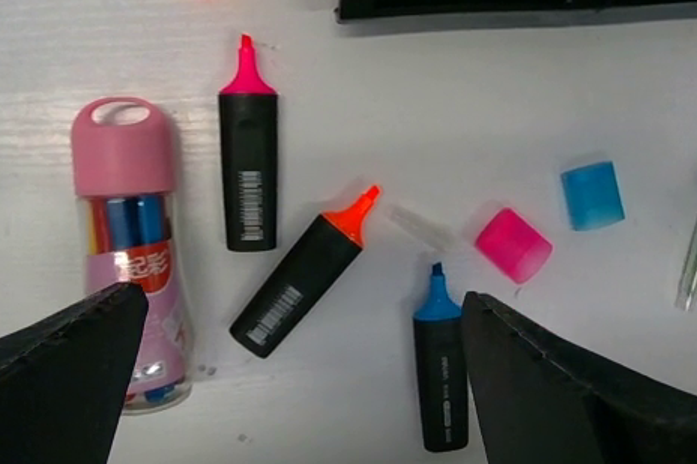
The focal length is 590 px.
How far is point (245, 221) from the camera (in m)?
0.275
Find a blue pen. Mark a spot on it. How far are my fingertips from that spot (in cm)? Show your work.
Where the fingertips would meet: pixel (298, 302), depth ≈ 14.9 cm
Blue pen: pixel (437, 337), depth ≈ 29.2 cm
Forward = object depth − fingertip depth = 29.2 − 14.9 = 14.3 cm
Right of the fingertips ≈ 6.3 cm
Down from the fingertips ≈ 3.3 cm
Straight-line distance = √(forward² + right² + down²) = √(14.3² + 6.3² + 3.3²) = 16.0 cm
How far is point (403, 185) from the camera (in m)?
0.295
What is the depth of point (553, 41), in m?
0.295
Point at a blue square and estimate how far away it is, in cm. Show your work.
Position in the image: (595, 207)
Edge pixels: (586, 167), (599, 227)
Span in the image = √((599 − 586)² + (227 − 167)²) = 61 px
Actual span ≈ 3.1 cm
Distance from the camera = focal length × actual span / span in the image = 590 × 3.1 / 61 = 30.0 cm
